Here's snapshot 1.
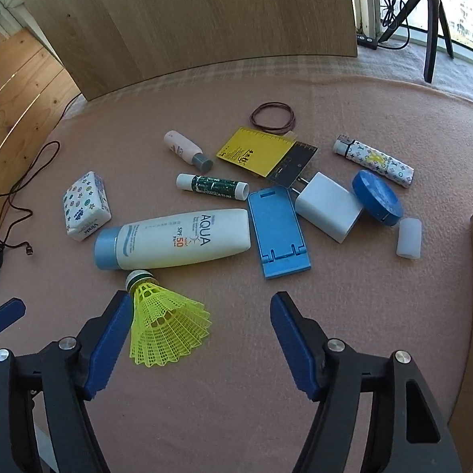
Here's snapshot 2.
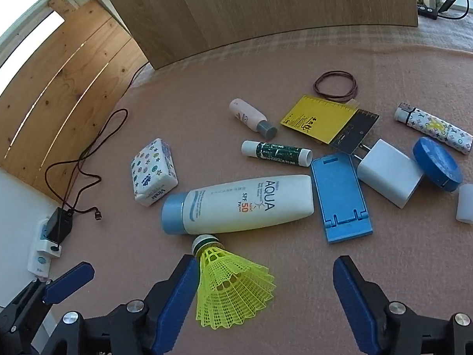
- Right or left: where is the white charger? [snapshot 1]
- Right.
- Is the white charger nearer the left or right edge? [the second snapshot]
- Right.
